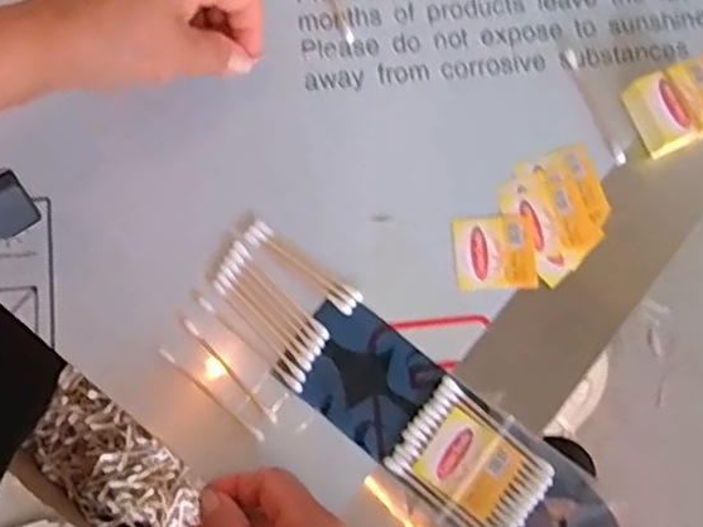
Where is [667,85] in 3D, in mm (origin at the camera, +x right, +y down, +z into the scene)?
(171, -97, 402)

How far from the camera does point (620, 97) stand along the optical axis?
422 mm

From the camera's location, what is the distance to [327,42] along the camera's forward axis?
1.380 feet

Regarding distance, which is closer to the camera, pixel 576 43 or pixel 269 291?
pixel 269 291

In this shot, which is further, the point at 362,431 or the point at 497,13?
the point at 497,13

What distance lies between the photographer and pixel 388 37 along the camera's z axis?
0.423 metres

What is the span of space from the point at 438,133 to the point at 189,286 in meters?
0.164

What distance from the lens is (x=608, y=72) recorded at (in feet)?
1.395

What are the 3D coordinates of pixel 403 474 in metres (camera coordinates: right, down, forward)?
(0.027, 0.109, 0.375)

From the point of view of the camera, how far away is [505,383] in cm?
39.4

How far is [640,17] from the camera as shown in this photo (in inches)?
17.07

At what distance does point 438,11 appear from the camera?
428mm

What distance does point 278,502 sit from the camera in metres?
0.334

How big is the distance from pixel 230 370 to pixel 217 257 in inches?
2.40

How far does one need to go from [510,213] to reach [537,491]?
148 millimetres

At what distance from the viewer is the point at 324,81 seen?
41.6 centimetres

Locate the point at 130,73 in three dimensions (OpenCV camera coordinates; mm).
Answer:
(-102, -88, 328)

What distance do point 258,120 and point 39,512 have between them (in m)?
0.588

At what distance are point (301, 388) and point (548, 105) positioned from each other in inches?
8.42

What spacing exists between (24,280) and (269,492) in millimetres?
176
